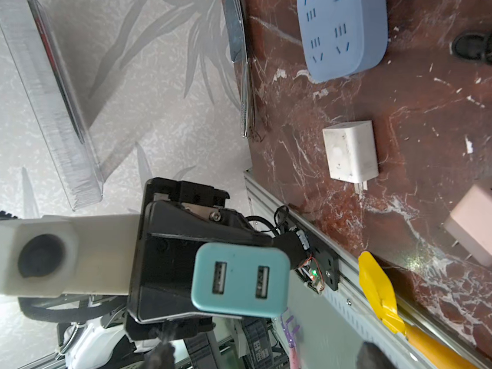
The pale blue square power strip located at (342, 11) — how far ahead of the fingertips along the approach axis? 23.2cm
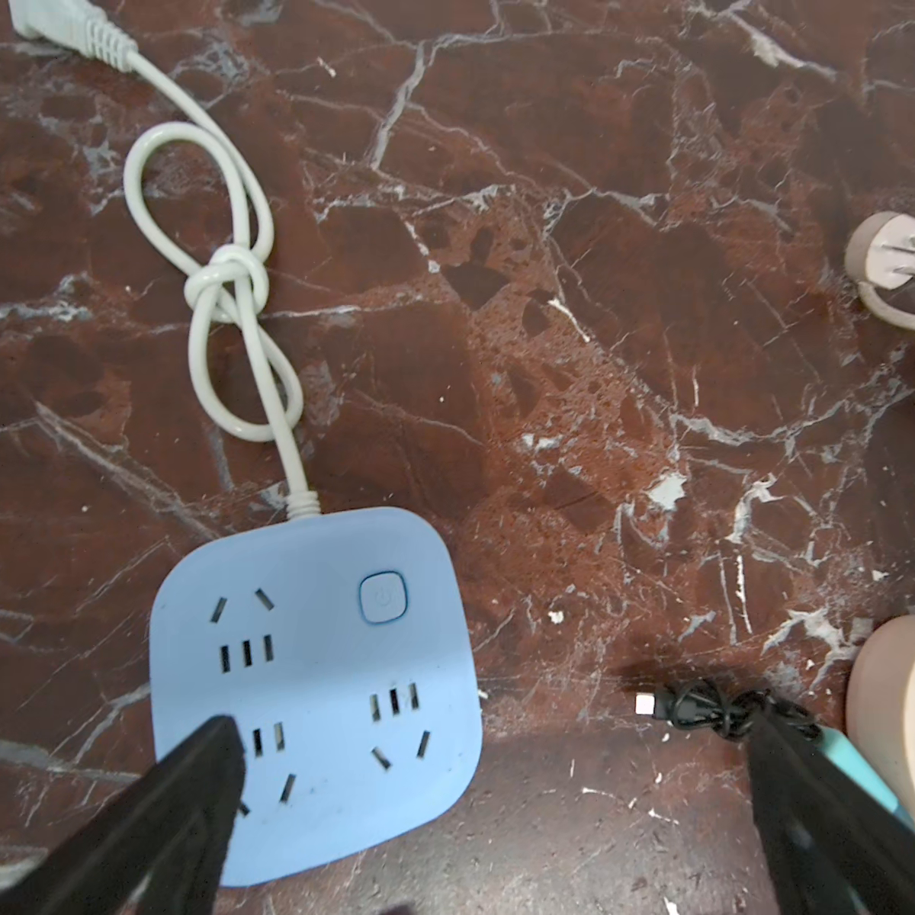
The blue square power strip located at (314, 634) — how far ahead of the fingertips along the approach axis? 6.3cm
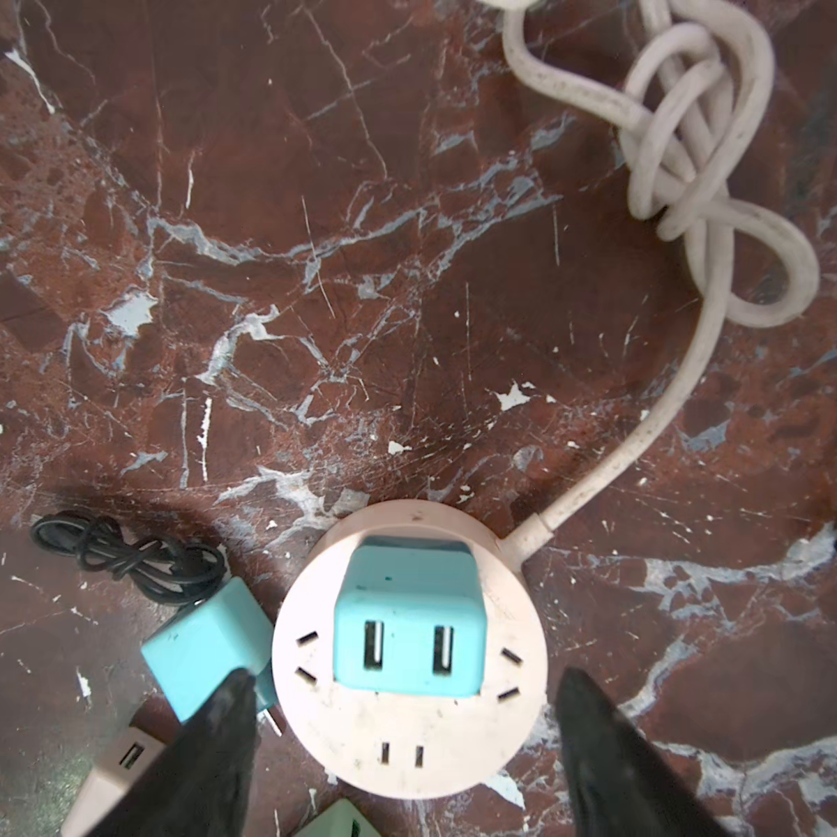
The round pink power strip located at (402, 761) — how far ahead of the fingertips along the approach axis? 4.2cm
